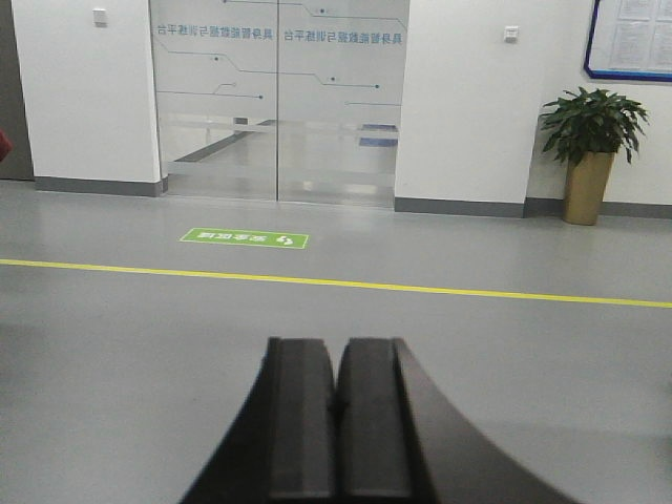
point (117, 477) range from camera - 132 cm
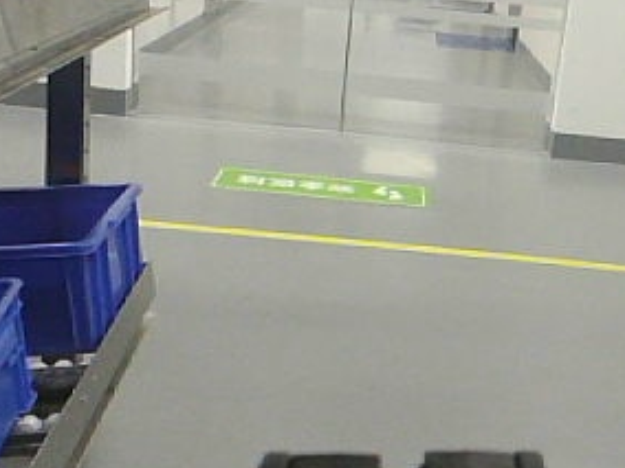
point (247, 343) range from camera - 253 cm
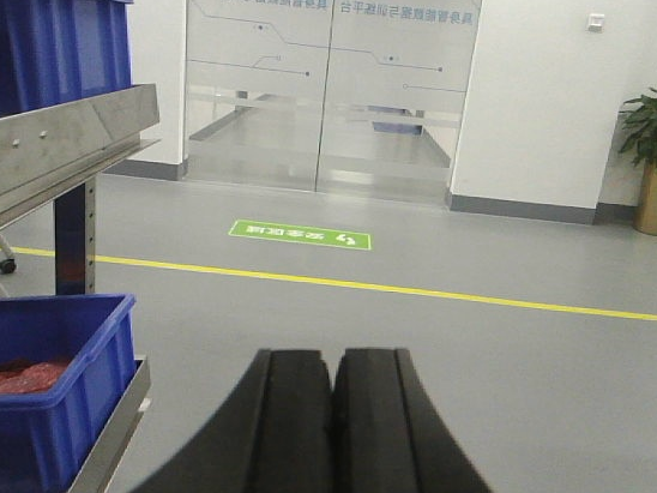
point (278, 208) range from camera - 371 cm
